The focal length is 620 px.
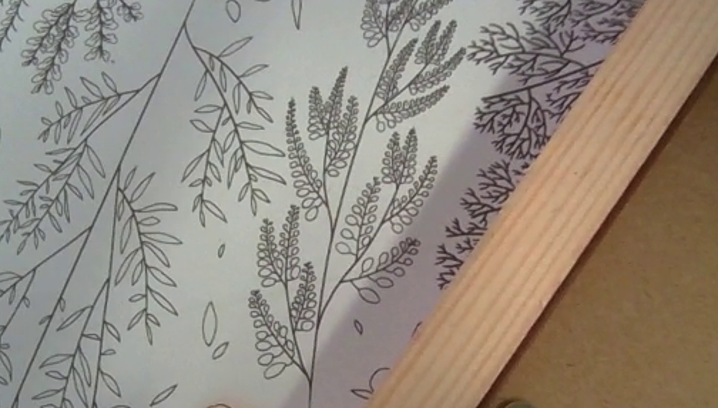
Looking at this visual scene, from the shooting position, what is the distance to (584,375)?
0.11 meters

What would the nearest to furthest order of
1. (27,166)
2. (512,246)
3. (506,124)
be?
(512,246) → (506,124) → (27,166)

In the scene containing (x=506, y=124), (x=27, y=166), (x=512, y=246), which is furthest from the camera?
(x=27, y=166)

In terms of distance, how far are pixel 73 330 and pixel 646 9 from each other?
5.30 inches

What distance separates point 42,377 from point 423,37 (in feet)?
0.38

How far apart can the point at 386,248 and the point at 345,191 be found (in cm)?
1.6

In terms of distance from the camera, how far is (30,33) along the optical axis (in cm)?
16.3

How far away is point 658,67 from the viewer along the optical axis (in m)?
0.11

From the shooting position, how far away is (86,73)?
15.6 centimetres

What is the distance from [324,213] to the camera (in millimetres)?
134

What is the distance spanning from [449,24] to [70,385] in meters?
0.12

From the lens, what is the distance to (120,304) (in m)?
0.14

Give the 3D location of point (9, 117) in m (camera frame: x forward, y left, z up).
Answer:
(0.158, 0.089, 0.022)

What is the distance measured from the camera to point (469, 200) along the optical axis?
0.423 ft

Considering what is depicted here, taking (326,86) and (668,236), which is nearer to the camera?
(668,236)

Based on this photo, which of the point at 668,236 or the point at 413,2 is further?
the point at 413,2

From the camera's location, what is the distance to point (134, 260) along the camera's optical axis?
0.14m

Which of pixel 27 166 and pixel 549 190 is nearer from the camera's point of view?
pixel 549 190

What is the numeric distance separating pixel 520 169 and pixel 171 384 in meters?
0.09

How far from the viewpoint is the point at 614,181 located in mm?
105

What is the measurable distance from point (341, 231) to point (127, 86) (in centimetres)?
6.6

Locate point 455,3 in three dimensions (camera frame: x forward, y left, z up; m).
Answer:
(0.142, -0.022, 0.044)

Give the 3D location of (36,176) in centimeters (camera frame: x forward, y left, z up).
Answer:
(15.1, 7.9, 0.7)
